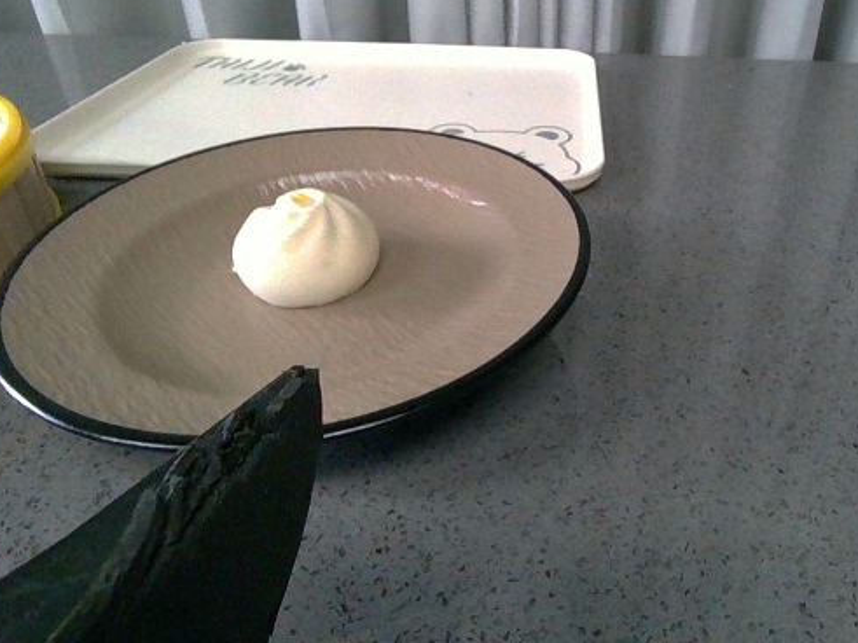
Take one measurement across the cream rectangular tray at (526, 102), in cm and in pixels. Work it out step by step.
Real span ≈ 38.7 cm
Edges: (76, 105), (600, 119)
Apparent span = sqrt((600 - 76)^2 + (119 - 105)^2) = 524 px
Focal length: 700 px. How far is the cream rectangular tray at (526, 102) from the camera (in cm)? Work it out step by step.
Depth = focal length * real span / apparent span = 700 * 38.7 / 524 = 51.7 cm
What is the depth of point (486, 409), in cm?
27.2
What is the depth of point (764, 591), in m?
0.209
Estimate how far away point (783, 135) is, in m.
0.526
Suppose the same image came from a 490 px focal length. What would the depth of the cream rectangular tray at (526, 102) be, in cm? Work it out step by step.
Depth = focal length * real span / apparent span = 490 * 38.7 / 524 = 36.2 cm
